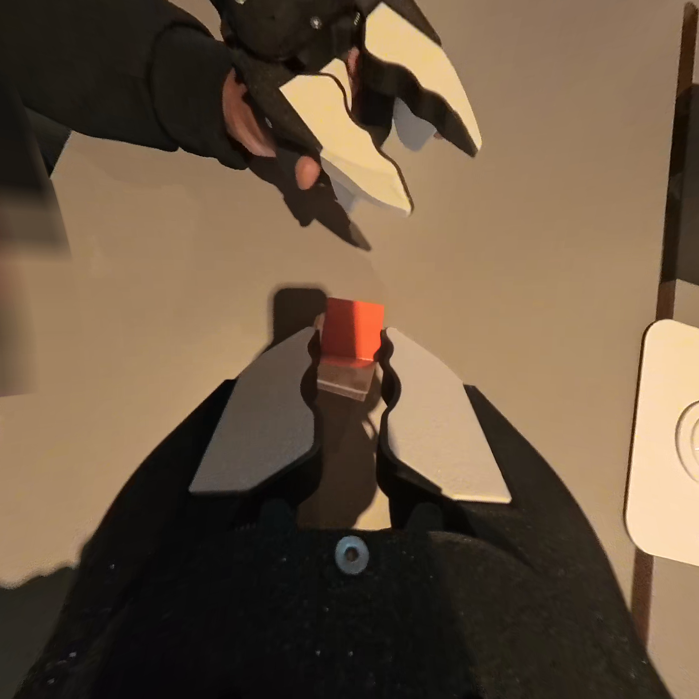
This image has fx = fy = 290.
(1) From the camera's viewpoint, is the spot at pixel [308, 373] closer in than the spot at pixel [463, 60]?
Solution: Yes
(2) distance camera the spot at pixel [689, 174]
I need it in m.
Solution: 0.334 m
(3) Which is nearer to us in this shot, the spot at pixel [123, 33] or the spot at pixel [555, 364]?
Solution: The spot at pixel [123, 33]
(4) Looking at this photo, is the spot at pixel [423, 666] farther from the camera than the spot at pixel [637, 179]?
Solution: No
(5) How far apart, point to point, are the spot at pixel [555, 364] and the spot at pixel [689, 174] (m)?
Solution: 0.289 m
